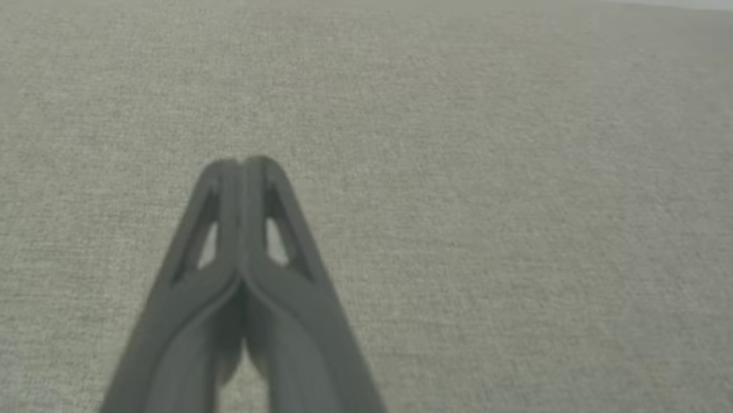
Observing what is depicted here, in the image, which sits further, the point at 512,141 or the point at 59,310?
the point at 512,141

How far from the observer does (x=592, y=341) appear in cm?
24.8

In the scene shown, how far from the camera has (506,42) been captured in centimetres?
41.2

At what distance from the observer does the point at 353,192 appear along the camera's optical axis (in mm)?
279

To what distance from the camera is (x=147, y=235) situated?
24.4 cm

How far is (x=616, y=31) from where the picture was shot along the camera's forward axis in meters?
0.45

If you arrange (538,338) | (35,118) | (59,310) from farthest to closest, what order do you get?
1. (35,118)
2. (538,338)
3. (59,310)

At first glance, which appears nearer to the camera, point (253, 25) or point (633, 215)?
point (633, 215)

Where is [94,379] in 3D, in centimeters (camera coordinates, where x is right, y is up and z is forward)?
(-8.3, -5.4, 20.2)

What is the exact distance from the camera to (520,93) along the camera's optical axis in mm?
362

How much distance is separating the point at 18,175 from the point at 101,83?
76 mm

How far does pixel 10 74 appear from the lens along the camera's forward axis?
308mm

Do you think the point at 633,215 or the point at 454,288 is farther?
the point at 633,215

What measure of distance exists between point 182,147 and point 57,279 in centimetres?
8.3

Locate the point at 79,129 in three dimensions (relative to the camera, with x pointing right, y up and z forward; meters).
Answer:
(-0.128, 0.034, 0.283)

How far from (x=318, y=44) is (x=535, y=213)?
16.3cm

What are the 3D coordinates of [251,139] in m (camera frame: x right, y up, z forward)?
(-0.051, 0.030, 0.295)

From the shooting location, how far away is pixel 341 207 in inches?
10.71

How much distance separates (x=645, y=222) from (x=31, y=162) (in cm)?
25.8

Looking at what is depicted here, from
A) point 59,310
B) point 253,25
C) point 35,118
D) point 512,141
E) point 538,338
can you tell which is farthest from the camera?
point 253,25

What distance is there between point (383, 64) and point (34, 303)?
22.4 cm

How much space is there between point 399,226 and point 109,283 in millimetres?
113

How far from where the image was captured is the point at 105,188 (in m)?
0.26
